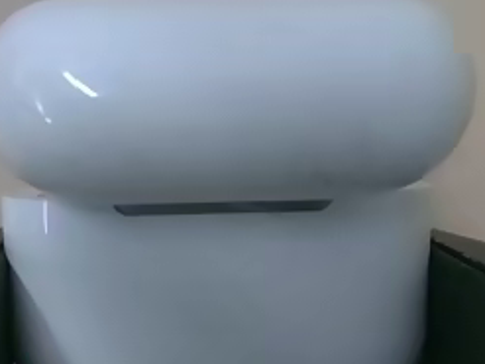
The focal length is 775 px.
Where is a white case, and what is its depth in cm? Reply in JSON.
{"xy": [223, 231], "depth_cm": 8.0}
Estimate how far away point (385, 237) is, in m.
0.08
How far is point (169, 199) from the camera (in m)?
0.08
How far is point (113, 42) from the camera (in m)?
0.07
